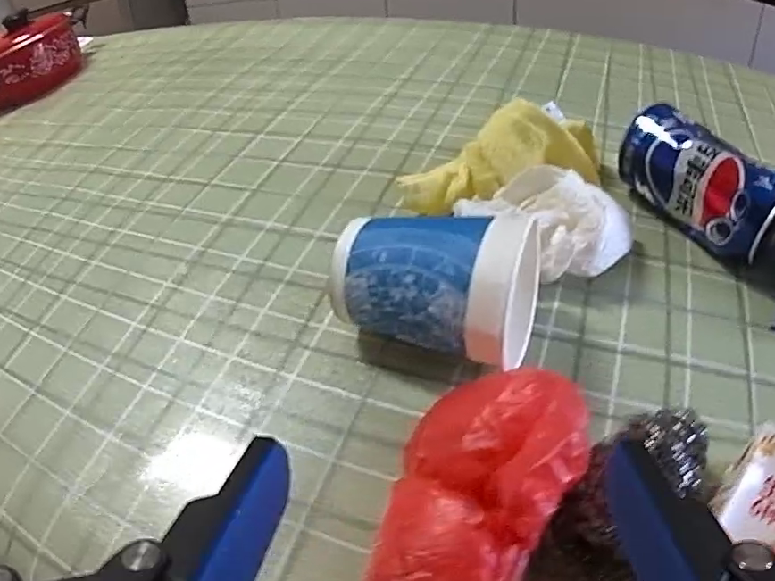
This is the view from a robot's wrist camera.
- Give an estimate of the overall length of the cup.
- Around 9.2 cm long.
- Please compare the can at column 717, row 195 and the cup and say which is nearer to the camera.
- Closer: the cup
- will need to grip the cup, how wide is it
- 5.6 cm
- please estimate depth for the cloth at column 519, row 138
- The depth is 29.8 cm.
